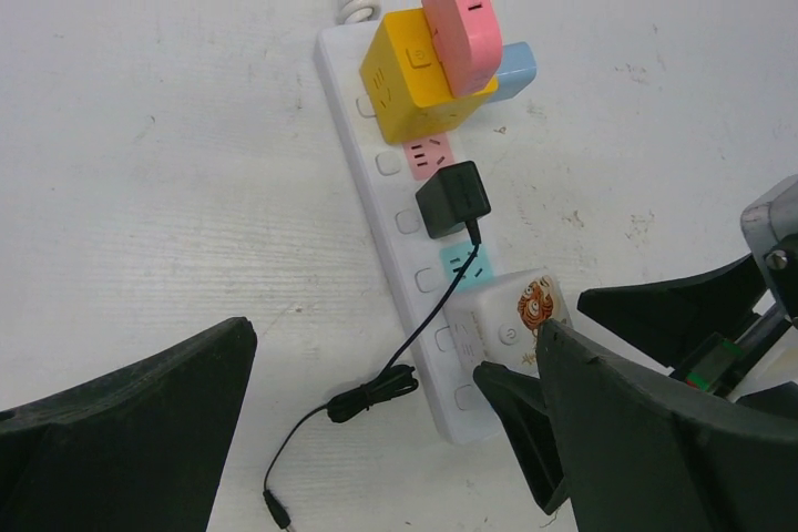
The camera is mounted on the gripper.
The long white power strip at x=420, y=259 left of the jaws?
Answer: No.
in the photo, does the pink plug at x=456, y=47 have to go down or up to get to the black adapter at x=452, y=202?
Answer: down
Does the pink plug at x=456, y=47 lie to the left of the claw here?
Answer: No.
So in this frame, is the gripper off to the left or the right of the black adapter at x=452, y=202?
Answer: left
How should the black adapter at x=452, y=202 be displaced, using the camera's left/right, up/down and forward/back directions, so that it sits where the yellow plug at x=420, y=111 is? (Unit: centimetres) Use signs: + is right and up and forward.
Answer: -1.9, 5.2, -0.6
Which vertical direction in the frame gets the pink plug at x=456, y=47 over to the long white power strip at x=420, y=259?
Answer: down
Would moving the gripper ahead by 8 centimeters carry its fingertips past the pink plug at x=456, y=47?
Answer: No.
